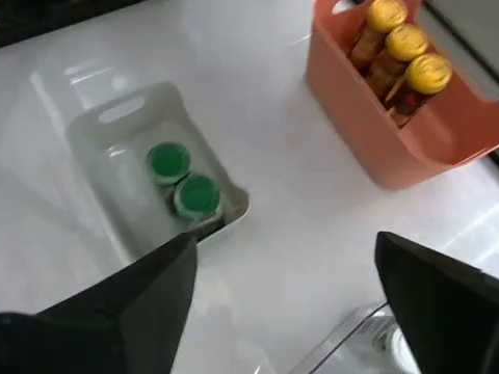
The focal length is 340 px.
[INFO] sensor-to-yellow-lidded spice jar seen at (371, 45) distance (m): 0.481
[INFO] the green-lidded spice jar seen at (198, 206) width across (m): 0.044
[INFO] width of the green lid seen at (167, 156) in scene (m): 0.042
